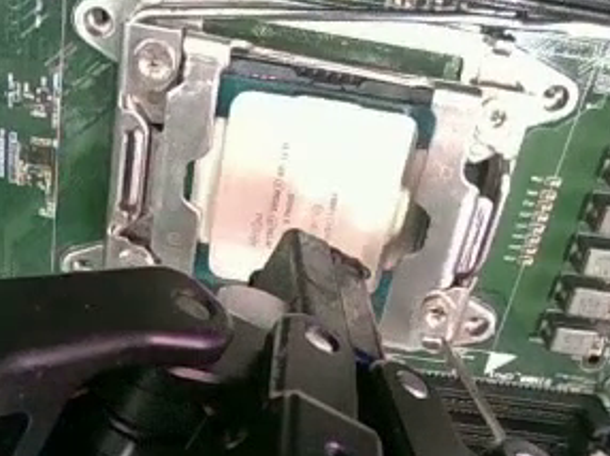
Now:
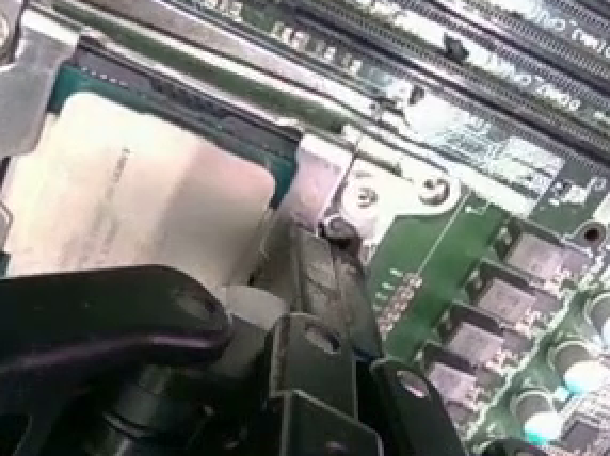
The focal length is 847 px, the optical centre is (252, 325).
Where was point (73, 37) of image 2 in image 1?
[225, 50]
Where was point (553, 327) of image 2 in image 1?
out of view
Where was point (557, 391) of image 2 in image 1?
out of view
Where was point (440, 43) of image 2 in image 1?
out of view
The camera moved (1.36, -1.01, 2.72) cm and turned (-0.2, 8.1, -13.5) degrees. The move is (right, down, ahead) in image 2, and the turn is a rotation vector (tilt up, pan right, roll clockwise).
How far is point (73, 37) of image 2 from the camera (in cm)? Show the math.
Same point in image 1: (225, 50)
Lens distortion: small
Without the rotation = (225, 50) rotated by (0.2, -8.1, 13.5) degrees = (171, 31)
Parallax in x = 171 − 73 = 98 px
Pixels from centre = 171 − 252 = -81 px
Depth = (focal length × move right − pixels from centre × move ahead) ÷ parallax = (847 × 1.36 − (-81) × 2.72) ÷ 98 = (1151.92 − (-220.32)) ÷ 98 = 1372.24 ÷ 98 = 14.0 cm
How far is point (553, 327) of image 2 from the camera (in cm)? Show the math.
Same point in image 1: out of view, so can't triangulate
Estimated depth ≈ 17.2 cm
